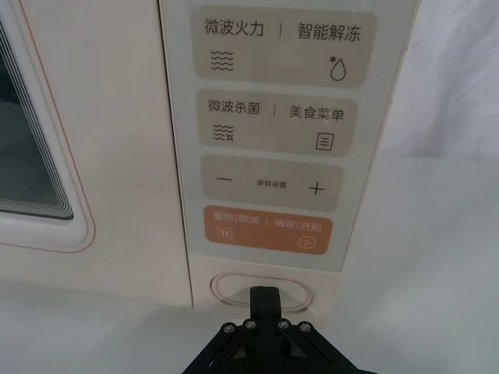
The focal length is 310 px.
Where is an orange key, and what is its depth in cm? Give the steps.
Location: (265, 227)
Edge pixels: (204, 223), (330, 237)
Size in pixels = sqrt((330 - 204)**2 + (237 - 223)**2) = 127 px
Real size ~ 5.9 cm
Depth = focal length * real size / size in pixels = 310 * 5.9 / 127 = 14.4 cm
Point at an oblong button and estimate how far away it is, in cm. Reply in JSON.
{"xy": [240, 289], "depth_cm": 17.0}
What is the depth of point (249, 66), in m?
0.104
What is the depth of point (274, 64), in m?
0.102
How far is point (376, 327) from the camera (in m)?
0.200
